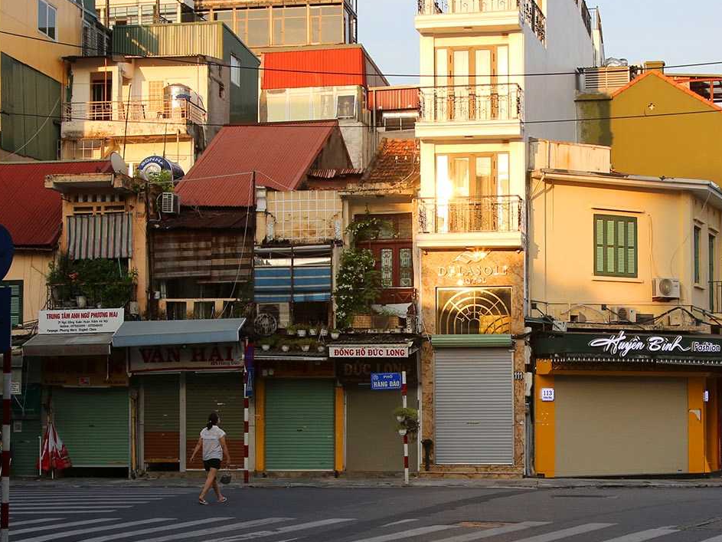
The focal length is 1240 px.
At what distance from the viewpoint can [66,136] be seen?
4443cm

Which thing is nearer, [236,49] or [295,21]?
[236,49]

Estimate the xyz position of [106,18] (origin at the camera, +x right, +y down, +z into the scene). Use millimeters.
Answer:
(-11047, -11016, 55612)

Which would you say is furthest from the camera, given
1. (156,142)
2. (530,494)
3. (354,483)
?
(156,142)

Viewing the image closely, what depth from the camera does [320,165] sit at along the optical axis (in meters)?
39.6

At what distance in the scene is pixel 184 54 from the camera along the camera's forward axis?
46.2 metres

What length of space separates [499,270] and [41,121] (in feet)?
59.9

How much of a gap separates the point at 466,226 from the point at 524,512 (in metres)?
15.9

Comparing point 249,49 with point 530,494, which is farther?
point 249,49

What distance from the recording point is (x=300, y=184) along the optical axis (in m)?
37.5

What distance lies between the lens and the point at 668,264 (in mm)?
36883

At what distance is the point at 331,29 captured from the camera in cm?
6396

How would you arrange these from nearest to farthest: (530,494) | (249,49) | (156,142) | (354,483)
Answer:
(530,494), (354,483), (156,142), (249,49)

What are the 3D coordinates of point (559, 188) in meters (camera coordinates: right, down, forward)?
(5.82, -2.43, 35.98)

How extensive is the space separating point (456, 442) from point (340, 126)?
12.8m

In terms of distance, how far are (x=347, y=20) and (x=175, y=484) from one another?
3643 cm

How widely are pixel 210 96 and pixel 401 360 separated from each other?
14.6 metres

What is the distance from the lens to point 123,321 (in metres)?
35.8

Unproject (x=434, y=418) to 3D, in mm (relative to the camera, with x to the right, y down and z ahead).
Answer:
(2106, 4199, 35196)

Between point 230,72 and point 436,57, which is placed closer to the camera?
point 436,57

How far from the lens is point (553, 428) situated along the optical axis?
34.8 m

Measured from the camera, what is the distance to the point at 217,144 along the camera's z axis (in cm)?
4142

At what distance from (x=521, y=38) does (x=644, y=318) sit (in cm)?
903
